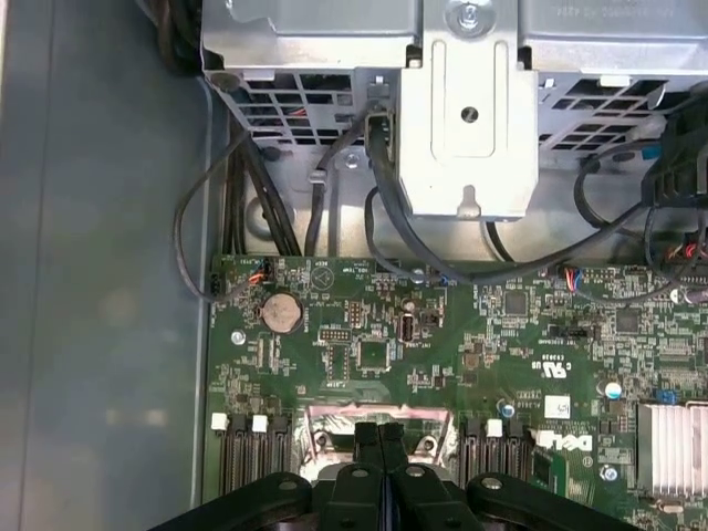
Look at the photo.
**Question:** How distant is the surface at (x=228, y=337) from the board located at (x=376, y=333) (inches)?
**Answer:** 3.1

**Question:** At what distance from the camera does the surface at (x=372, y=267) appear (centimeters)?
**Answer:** 23.4

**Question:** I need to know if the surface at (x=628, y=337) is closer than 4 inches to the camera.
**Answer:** no

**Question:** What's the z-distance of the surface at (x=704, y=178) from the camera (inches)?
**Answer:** 6.2

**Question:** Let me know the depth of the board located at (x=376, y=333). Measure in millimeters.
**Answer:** 232

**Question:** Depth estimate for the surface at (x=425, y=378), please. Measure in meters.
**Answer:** 0.229

